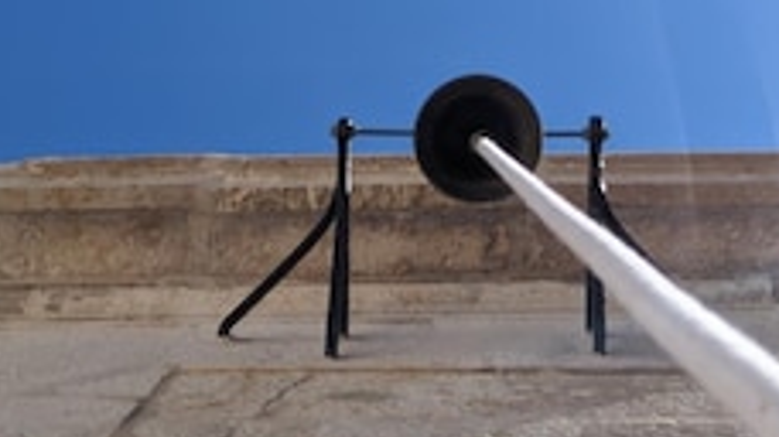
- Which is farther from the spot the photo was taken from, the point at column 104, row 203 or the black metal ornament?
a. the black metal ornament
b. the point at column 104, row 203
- b
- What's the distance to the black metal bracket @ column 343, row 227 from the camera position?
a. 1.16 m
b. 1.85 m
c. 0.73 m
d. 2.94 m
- d
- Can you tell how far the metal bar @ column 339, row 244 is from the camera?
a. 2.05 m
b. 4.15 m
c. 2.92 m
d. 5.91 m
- c
